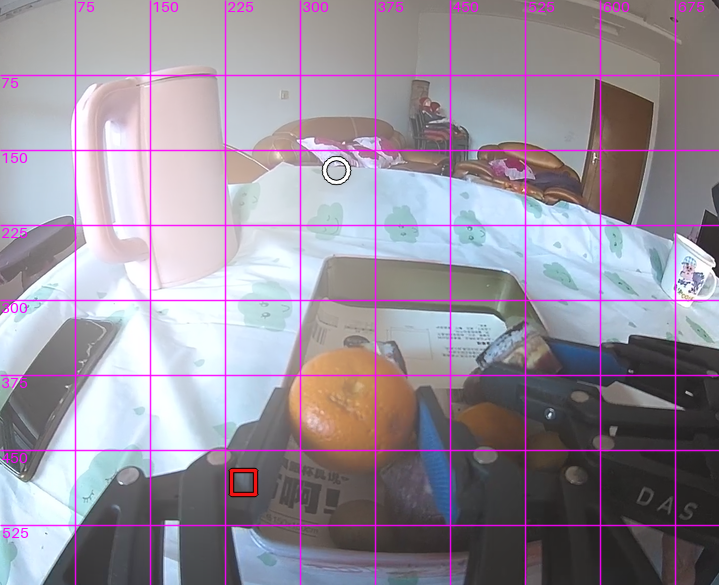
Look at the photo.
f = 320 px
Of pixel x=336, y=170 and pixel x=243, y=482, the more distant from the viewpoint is pixel x=336, y=170.
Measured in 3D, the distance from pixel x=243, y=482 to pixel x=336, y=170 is 0.43 metres.
